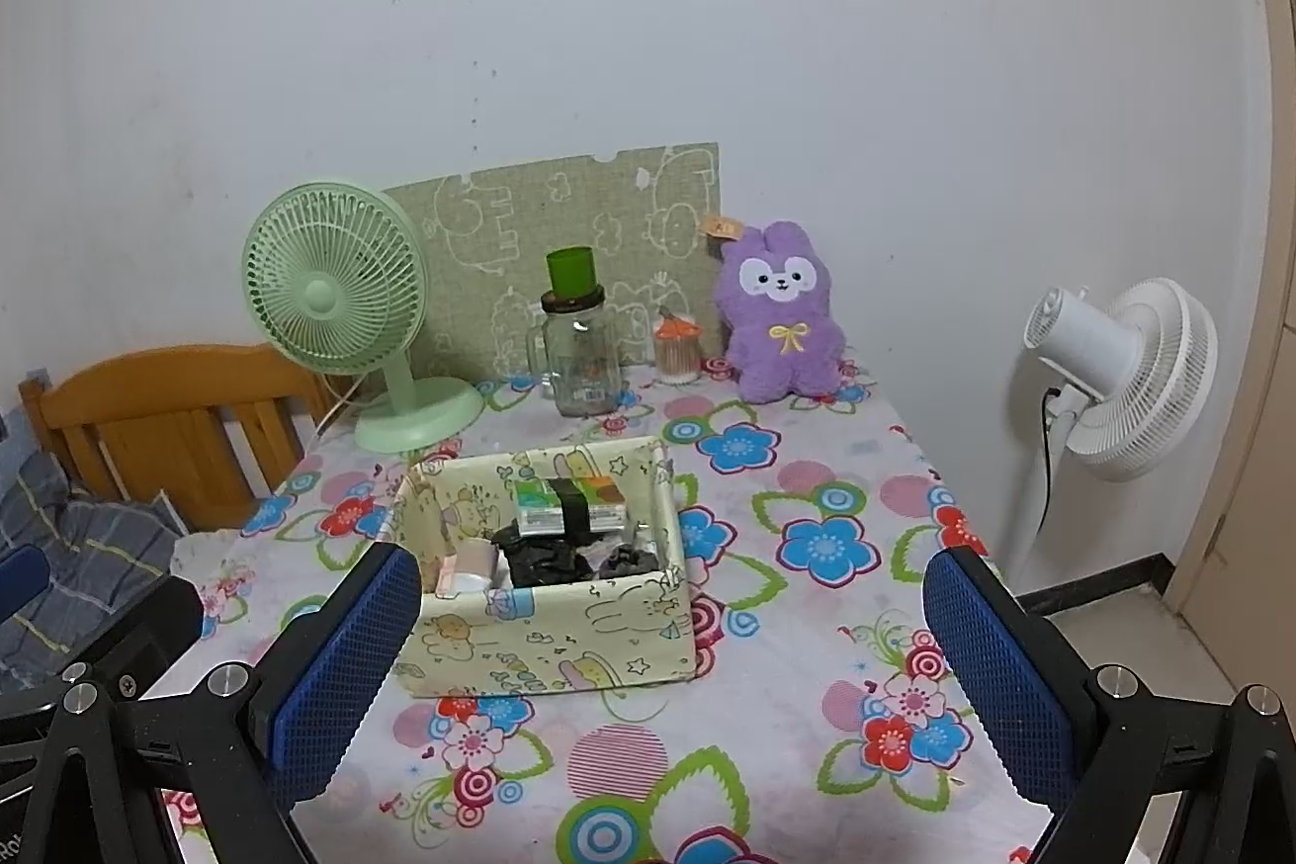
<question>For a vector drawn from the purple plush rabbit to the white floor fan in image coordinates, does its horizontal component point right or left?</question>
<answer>right</answer>
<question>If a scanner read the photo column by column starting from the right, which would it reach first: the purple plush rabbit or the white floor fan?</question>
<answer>the white floor fan</answer>
